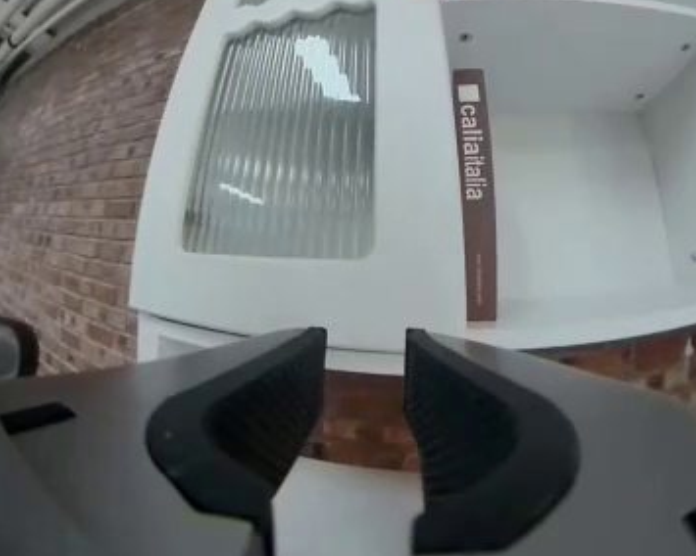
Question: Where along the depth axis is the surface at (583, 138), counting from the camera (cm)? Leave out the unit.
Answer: 37

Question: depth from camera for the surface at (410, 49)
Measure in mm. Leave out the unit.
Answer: 190

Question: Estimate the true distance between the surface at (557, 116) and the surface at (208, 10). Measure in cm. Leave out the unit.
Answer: 56

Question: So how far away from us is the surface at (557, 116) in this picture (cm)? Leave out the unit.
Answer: 37

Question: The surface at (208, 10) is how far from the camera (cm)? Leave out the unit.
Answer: 26

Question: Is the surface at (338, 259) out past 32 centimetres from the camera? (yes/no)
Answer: No

